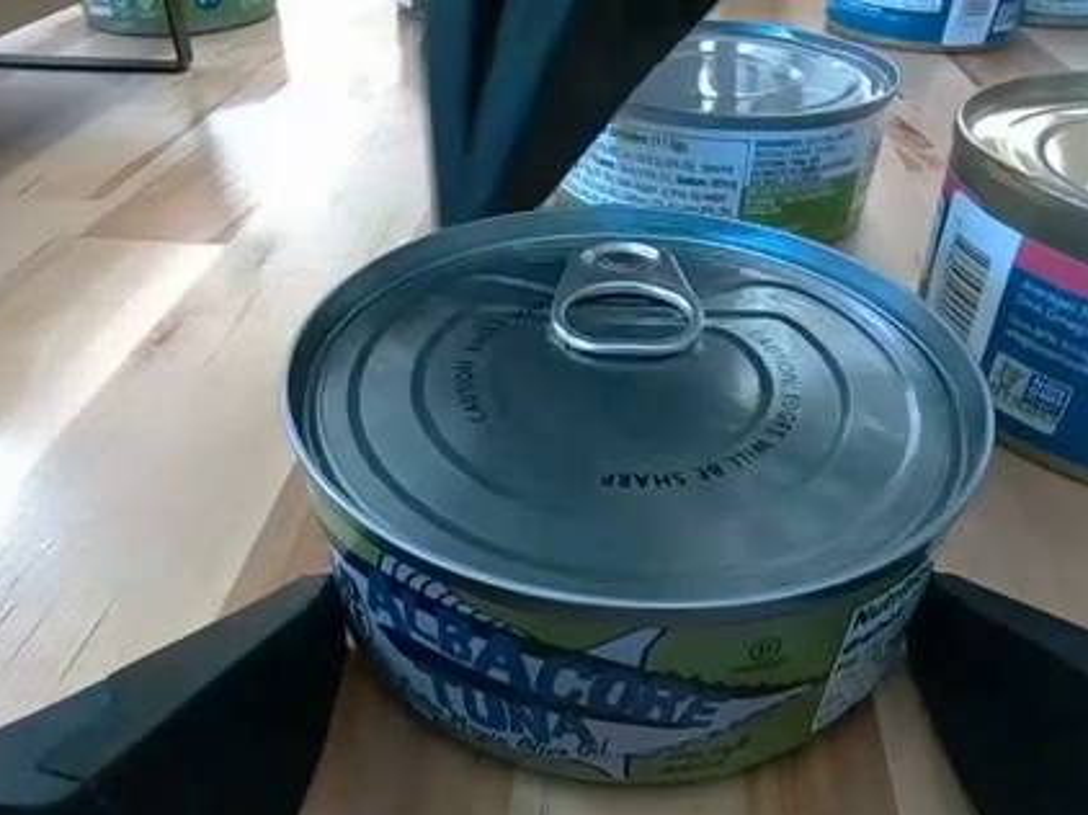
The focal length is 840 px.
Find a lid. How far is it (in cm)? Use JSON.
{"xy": [746, 73], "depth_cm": 20.1}
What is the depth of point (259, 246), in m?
0.198
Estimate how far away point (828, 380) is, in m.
0.101
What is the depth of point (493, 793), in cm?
9.8
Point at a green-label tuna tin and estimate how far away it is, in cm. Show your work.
Position in the image: (638, 421)
Opposite edges: (315, 493), (968, 493)
Apparent span = 968 − 315 = 653 px
True span ≈ 6.7 cm
Distance = focal length × true span / apparent span = 840 × 6.7 / 653 = 8.6 cm
